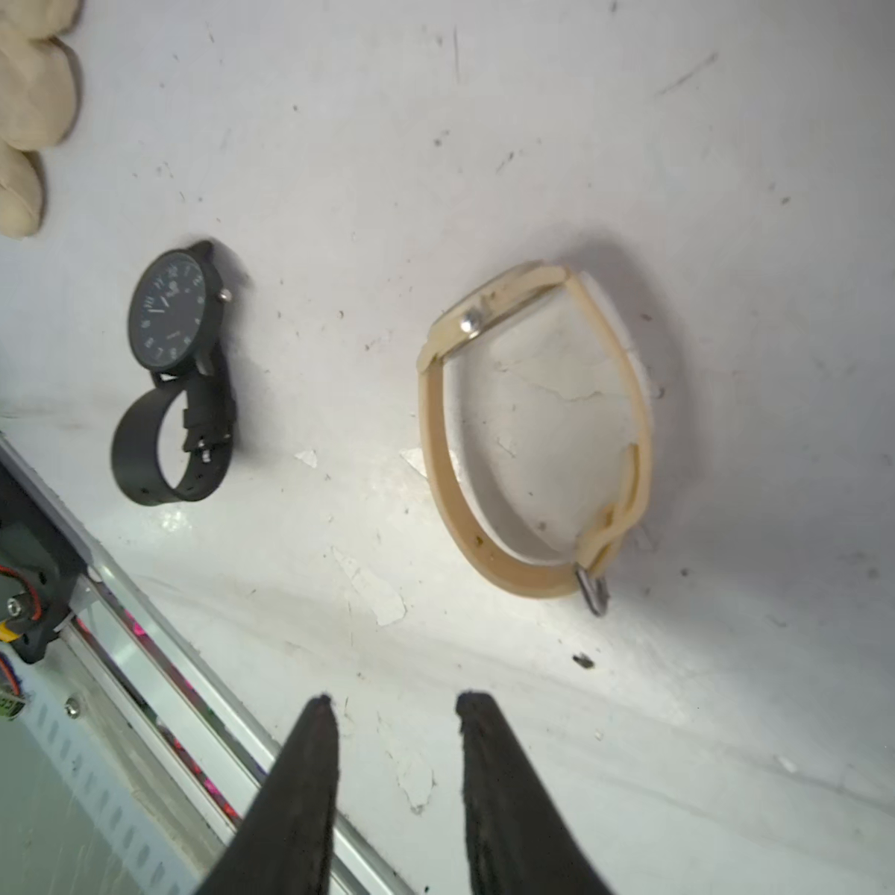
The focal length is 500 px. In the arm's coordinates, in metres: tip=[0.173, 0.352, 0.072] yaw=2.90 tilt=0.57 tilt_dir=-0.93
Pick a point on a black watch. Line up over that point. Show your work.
Black watch: pixel (177, 373)
Where the gripper would land: (485, 601)
Error right in the picture: about -0.104 m
Error up in the picture: about 0.061 m
Picture right, in the arm's axes = (cos(yaw), sin(yaw)) = (cos(2.90), sin(2.90)) = (-0.971, 0.239)
Picture up, in the arm's axes = (-sin(yaw), cos(yaw)) = (-0.239, -0.971)
Move = error right * picture right + error up * picture up = -0.104 * (-0.971, 0.239) + 0.061 * (-0.239, -0.971) = (0.086, -0.084) m
New position = tip + move = (0.173, 0.352) + (0.086, -0.084) = (0.259, 0.268) m
Length of the move = sqrt(0.086^2 + (-0.084)^2) = 0.120 m
Lined up to begin with (within 0.02 m)? 0.120 >= 0.02, so no
